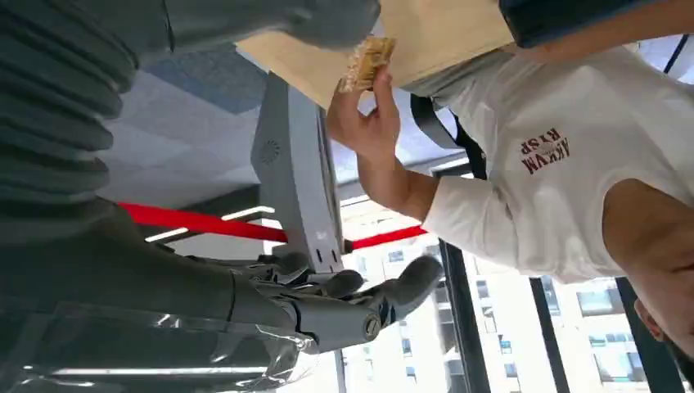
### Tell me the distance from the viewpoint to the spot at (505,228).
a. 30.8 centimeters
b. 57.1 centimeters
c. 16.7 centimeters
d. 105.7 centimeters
b

